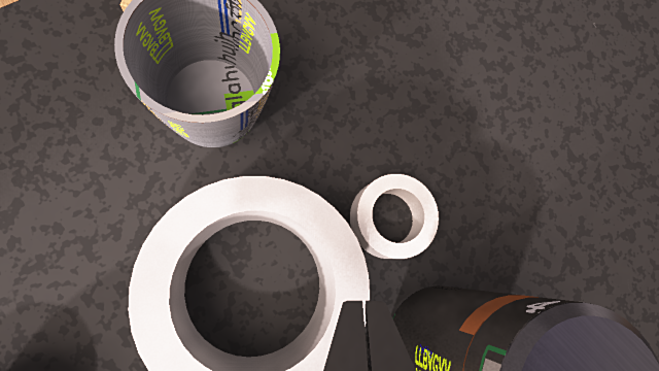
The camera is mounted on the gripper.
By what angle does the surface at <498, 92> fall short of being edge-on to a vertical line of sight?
90°
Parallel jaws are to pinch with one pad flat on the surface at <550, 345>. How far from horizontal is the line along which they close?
90°
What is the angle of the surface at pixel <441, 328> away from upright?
0°
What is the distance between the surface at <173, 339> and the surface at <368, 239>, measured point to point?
4.4 inches
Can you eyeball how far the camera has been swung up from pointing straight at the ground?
15°
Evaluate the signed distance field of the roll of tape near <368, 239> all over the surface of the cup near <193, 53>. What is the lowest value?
2.9 inches
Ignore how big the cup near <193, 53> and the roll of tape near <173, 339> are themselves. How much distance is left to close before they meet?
0.9 inches
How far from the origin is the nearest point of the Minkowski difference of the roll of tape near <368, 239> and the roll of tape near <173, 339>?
0.4 inches
